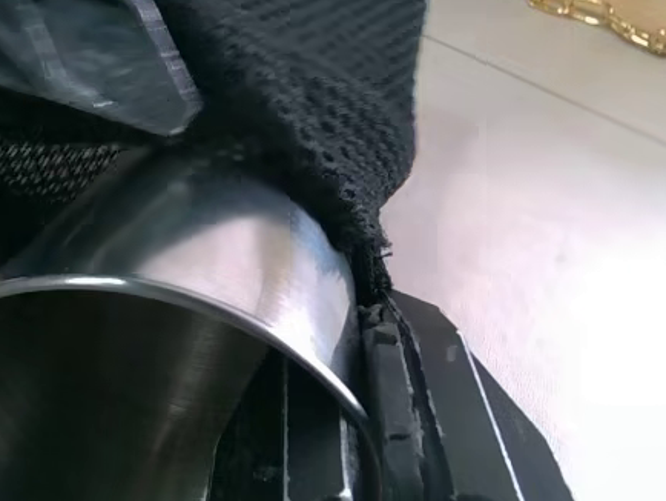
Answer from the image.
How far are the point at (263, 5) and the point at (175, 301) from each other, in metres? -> Around 0.061 metres.
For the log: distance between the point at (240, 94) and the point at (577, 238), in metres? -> About 0.130 metres.
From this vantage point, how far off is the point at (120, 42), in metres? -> Its depth is about 0.068 metres.
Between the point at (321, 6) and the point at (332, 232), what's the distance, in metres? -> It's about 0.055 metres.
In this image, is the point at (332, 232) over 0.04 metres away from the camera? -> yep
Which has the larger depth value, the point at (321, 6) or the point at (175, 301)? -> It would be the point at (321, 6).
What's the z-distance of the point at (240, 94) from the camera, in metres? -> Depth: 0.075 metres.
